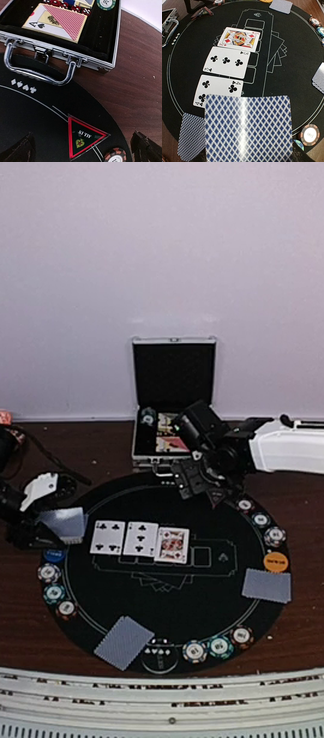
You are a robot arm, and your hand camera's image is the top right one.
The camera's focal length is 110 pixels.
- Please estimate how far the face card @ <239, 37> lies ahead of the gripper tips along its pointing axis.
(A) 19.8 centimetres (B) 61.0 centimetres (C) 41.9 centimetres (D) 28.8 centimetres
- A
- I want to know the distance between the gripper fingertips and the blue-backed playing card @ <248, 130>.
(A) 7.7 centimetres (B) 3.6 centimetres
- B
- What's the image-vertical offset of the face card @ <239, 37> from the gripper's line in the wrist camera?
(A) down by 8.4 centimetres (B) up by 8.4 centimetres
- B
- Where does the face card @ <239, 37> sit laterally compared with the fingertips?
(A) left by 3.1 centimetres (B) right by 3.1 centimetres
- A
